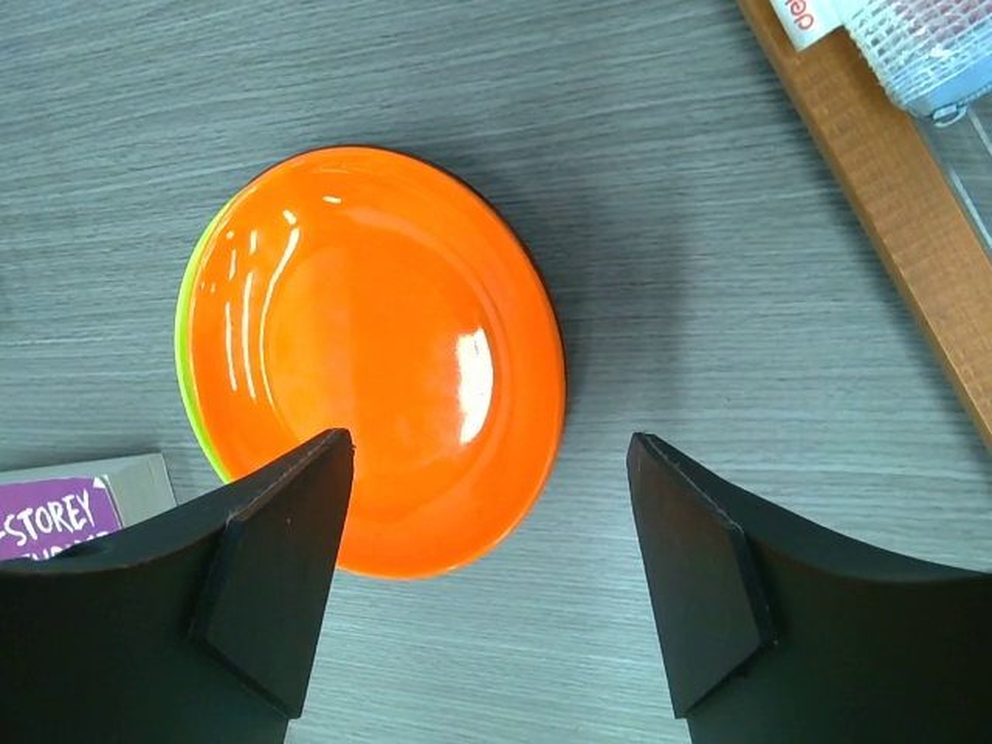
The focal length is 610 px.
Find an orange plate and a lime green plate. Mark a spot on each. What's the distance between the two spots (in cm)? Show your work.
Orange plate: at (371, 341), depth ≈ 22.7 cm
Lime green plate: at (183, 357), depth ≈ 23.4 cm
Gap in the image plane ≈ 7.5 cm
Depth gap = 23.4 - 22.7 = 0.7 cm
Total distance = √(gap in the image plane² + depth gap²) = √(7.5² + 0.7²) = 7.5 cm
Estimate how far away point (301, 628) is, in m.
0.113
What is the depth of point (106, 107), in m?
0.255
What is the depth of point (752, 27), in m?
0.166
